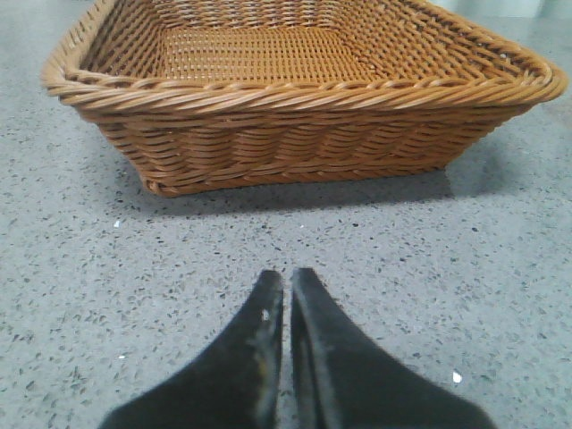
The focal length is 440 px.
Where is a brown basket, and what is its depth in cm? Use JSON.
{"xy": [296, 99], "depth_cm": 17.5}
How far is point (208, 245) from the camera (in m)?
0.195
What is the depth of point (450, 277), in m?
0.187
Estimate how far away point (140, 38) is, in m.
0.321
